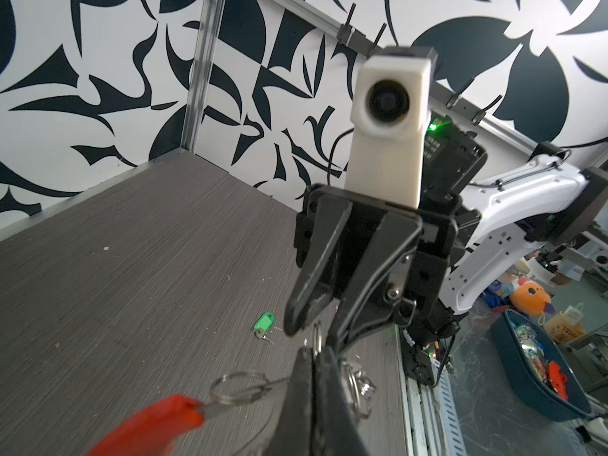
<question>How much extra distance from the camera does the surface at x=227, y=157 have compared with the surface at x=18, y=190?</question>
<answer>~40.4 centimeters</answer>
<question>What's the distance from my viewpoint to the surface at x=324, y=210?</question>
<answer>~14.9 centimeters</answer>
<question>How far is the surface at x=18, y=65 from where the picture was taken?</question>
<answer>~35.6 centimeters</answer>
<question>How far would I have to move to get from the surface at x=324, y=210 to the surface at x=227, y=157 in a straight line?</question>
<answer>~75.9 centimeters</answer>
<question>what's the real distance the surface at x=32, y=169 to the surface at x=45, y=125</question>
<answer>~7.3 centimeters</answer>
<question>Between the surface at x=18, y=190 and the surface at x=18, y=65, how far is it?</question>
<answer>~18.1 centimeters</answer>
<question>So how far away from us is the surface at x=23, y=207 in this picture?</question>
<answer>~44.6 centimeters</answer>
